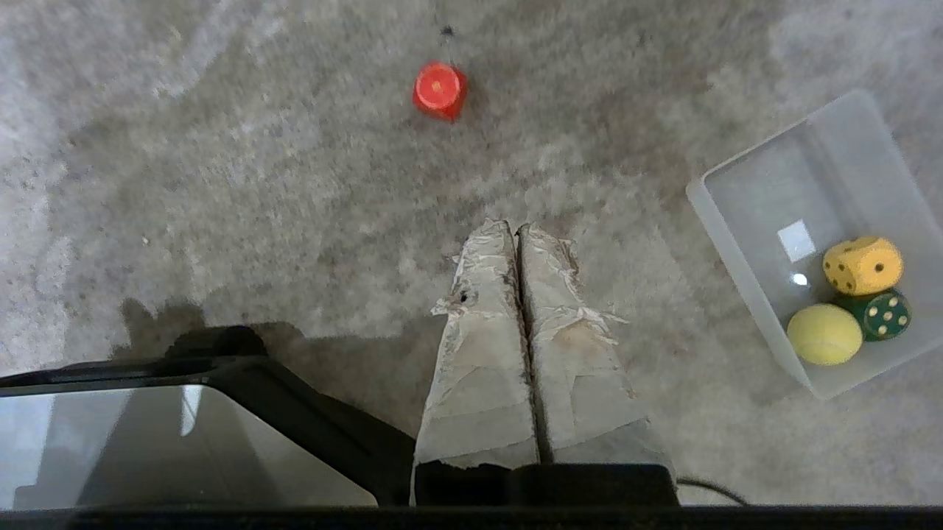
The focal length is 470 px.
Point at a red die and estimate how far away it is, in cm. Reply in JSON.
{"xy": [440, 90], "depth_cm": 51.3}
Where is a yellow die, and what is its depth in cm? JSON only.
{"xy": [862, 265], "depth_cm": 48.9}
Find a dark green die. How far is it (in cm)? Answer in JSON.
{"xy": [882, 313], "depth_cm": 49.3}
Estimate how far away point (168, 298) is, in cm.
61.0
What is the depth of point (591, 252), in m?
0.563
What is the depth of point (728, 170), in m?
0.544
